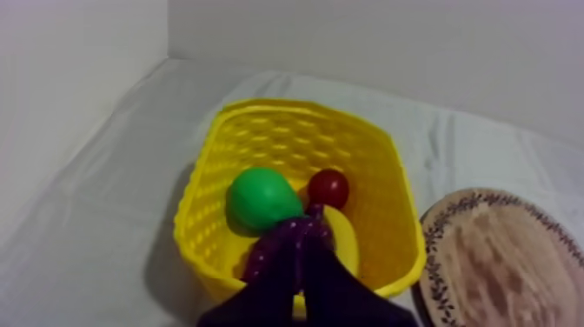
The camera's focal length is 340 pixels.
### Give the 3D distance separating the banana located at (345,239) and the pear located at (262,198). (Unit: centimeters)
9.2 cm.

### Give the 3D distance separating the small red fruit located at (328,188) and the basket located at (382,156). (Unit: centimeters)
7.3 cm.

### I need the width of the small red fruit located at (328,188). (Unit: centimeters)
4.8 cm.

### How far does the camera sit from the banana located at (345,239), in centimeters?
32.6 cm.

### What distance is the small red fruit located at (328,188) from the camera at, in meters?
0.378 m.

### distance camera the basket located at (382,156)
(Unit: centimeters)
34.3 cm.

